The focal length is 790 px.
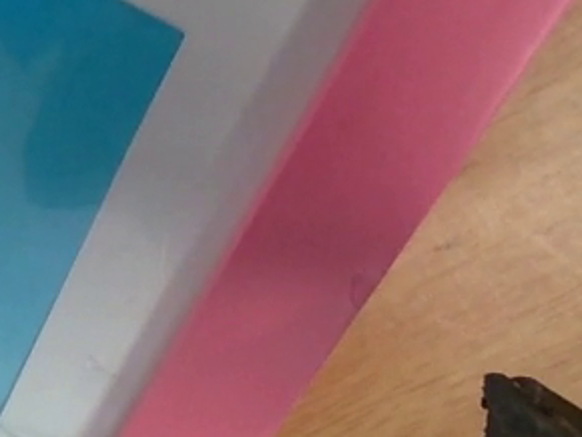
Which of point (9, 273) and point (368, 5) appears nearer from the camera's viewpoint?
point (368, 5)

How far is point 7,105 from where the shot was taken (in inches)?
4.65

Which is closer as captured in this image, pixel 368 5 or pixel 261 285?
pixel 368 5

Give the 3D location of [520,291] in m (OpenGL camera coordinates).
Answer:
(0.037, -0.012, -0.137)

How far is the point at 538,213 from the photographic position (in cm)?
13.1

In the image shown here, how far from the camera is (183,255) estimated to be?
0.429ft

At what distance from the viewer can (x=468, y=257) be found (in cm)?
13.5

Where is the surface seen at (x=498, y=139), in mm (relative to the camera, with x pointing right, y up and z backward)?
(31, 12, -125)

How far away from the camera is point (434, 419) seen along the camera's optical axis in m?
0.151

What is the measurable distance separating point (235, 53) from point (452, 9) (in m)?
0.031

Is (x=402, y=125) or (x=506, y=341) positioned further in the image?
(x=506, y=341)

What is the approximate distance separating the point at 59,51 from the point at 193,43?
2.1 centimetres

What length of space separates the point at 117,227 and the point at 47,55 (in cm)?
3.1

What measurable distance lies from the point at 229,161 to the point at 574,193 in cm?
5.3

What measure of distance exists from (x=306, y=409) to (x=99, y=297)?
0.044 meters

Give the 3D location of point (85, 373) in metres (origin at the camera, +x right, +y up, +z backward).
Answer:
(-0.038, -0.028, -0.143)

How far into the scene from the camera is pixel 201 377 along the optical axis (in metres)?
0.140

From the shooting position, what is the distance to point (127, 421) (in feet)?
0.480

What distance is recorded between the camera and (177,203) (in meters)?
0.127

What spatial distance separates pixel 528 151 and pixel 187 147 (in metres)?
0.052

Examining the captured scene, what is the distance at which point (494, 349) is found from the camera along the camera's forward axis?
0.469 feet
